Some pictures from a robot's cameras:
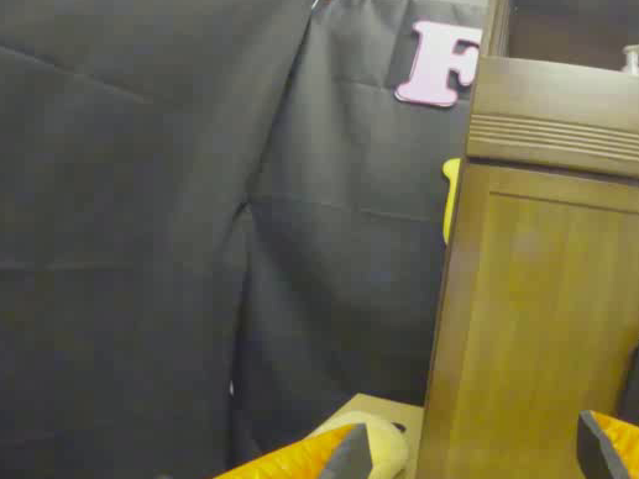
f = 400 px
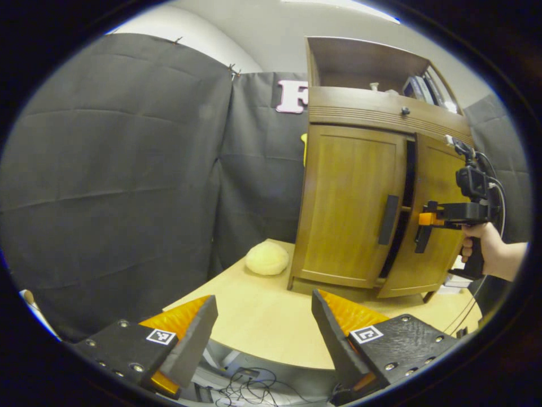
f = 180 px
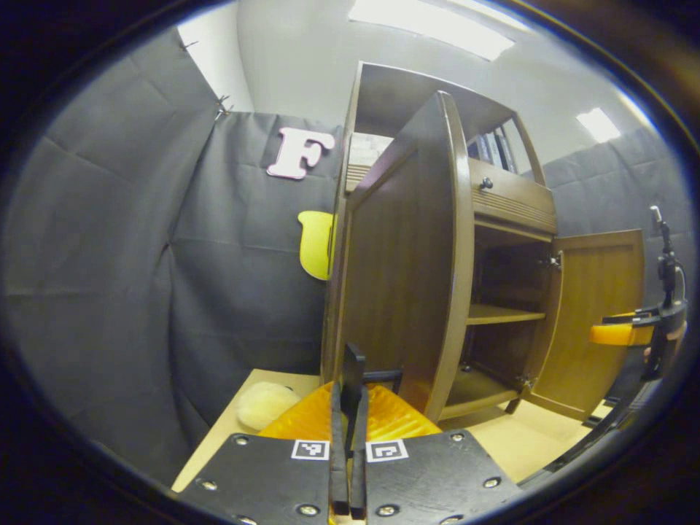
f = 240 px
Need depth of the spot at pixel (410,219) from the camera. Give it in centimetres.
19.7 cm
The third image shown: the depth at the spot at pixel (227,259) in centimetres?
80.5 cm
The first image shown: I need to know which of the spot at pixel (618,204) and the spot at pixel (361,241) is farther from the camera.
the spot at pixel (361,241)
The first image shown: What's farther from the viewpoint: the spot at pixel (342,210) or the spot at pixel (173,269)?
the spot at pixel (342,210)
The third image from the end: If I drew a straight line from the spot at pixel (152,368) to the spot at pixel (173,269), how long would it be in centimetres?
26.0 cm
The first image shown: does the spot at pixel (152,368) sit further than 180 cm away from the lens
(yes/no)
no
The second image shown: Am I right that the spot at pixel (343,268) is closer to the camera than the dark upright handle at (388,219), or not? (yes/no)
no
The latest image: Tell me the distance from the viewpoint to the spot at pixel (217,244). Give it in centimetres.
79.6 cm
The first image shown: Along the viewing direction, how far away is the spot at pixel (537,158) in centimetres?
40.5 cm
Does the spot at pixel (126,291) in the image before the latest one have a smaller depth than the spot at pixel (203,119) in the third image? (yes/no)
yes
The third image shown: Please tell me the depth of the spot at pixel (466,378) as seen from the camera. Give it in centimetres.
63.8 cm
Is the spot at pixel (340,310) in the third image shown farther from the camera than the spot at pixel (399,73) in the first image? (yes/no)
no
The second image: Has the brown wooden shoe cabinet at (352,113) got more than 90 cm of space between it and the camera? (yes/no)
no
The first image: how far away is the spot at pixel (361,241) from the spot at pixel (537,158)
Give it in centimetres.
67.9 cm
